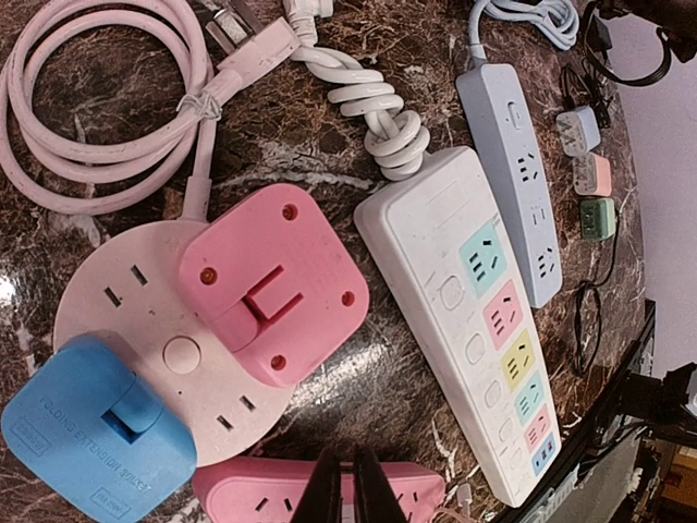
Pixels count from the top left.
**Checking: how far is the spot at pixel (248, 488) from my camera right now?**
approximately 14.1 cm

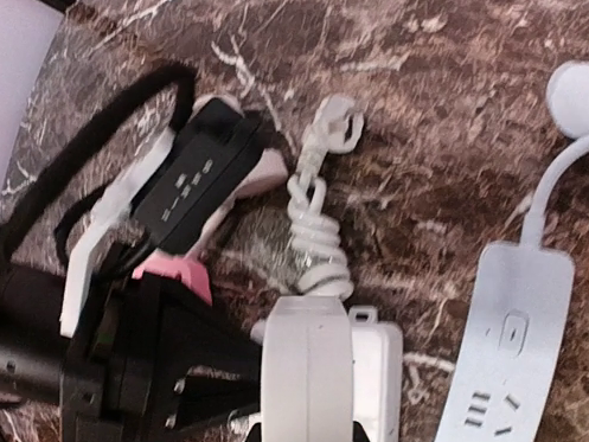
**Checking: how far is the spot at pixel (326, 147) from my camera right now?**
approximately 23.1 cm

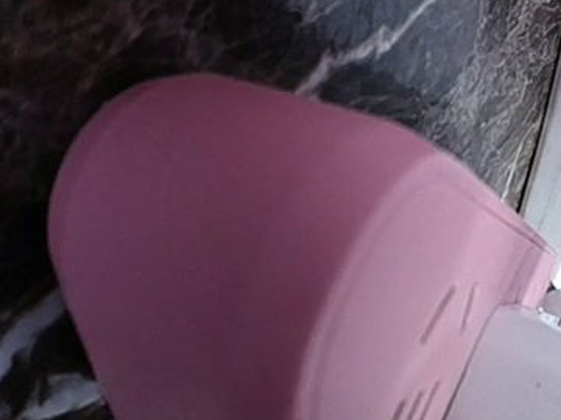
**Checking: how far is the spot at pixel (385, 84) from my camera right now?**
approximately 8.4 cm

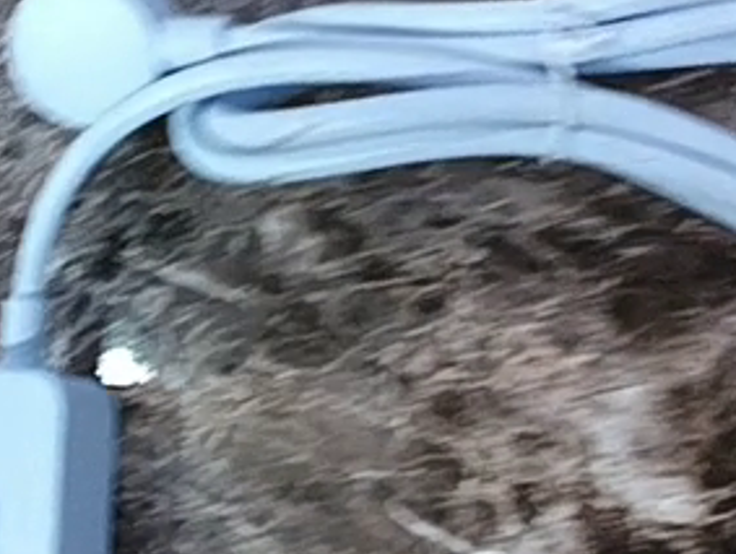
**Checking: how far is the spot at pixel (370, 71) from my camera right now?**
approximately 17.2 cm

